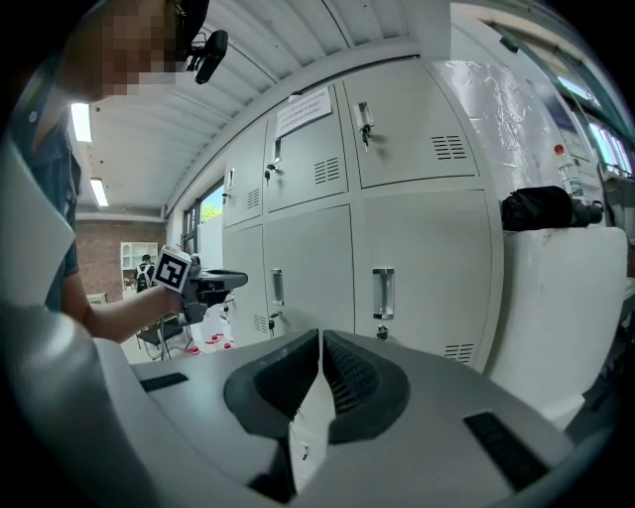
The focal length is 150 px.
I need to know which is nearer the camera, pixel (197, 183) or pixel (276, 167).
pixel (276, 167)
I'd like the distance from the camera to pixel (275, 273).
around 0.453 metres
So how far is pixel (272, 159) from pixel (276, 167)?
around 0.051 metres
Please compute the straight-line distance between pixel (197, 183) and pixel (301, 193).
around 2.773 metres
